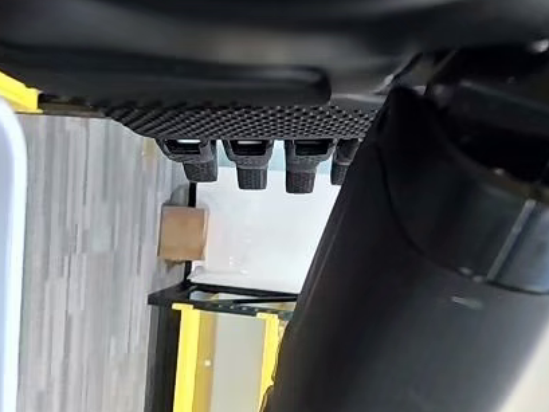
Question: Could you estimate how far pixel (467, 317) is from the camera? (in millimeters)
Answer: 63 millimetres or so.

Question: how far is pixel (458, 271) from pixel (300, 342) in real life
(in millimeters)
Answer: Somewhere around 37 millimetres.

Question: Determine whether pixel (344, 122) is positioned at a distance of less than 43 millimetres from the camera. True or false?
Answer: False

